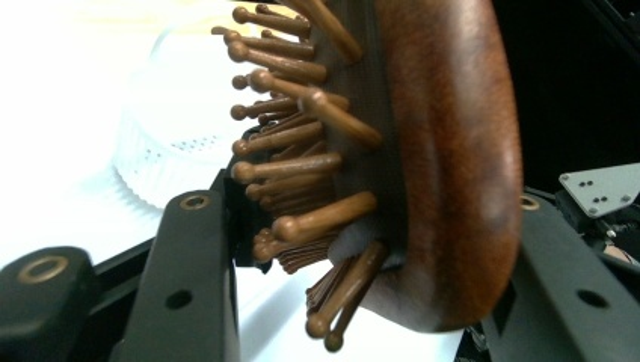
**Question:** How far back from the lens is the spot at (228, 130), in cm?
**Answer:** Around 35.8 centimetres.

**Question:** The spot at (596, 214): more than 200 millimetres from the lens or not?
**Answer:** Yes

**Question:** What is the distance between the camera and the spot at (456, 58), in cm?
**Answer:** 5.1 centimetres from the camera.

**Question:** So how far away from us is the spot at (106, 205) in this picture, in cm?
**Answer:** Estimated at 24.7 centimetres.

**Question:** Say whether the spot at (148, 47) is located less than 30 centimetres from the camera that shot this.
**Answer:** No

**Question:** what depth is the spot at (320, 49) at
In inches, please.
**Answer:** Roughly 3.6 inches from the viewpoint.

